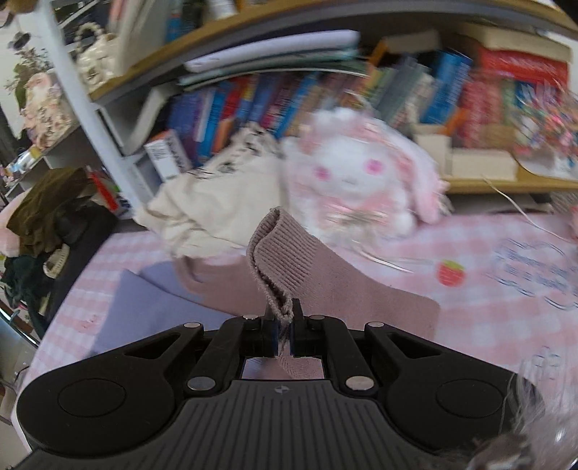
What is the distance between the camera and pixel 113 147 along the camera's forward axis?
17.15 inches

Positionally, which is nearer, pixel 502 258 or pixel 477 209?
pixel 502 258

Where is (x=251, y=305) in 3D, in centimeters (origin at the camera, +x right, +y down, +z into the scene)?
(-3.4, 8.1, 33.1)

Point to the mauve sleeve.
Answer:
[285, 260]

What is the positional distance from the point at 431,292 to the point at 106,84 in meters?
0.59

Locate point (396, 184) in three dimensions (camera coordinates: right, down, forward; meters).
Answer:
(0.139, -0.066, 0.293)

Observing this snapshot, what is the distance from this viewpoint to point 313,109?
0.38 meters

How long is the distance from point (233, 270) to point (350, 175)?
0.21m

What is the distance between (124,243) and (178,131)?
0.29m

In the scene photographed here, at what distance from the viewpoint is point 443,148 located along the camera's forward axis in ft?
1.04

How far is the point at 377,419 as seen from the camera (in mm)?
43

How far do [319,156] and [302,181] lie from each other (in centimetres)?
4.2

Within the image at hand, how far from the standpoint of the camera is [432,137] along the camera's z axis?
0.31 metres

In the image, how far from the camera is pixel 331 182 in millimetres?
305

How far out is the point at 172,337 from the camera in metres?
0.08

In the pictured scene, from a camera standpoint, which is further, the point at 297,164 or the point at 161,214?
the point at 161,214

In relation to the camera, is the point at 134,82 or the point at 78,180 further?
the point at 78,180

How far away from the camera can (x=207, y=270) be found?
15.92 inches
